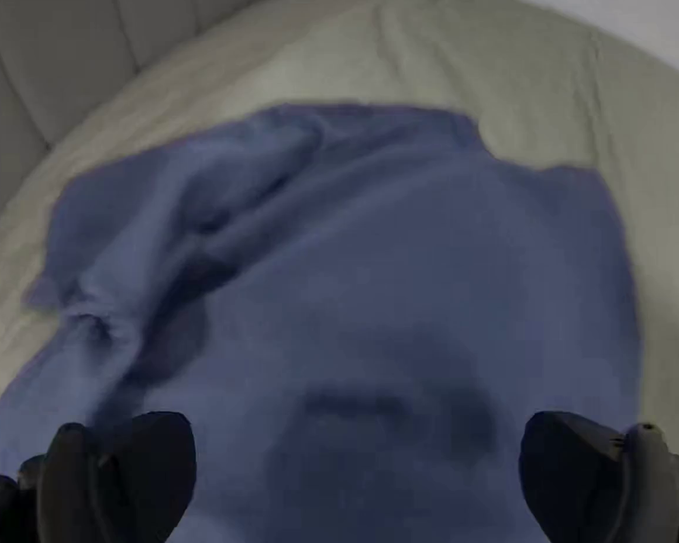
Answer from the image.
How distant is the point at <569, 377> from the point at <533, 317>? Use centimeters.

Approximately 3.7 centimeters

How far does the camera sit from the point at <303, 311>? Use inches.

Approximately 5.9 inches

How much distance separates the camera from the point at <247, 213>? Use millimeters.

Approximately 173 millimeters

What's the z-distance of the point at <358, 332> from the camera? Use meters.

Approximately 0.144 meters

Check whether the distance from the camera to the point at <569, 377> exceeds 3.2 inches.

Yes

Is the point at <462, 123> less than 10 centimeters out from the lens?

No

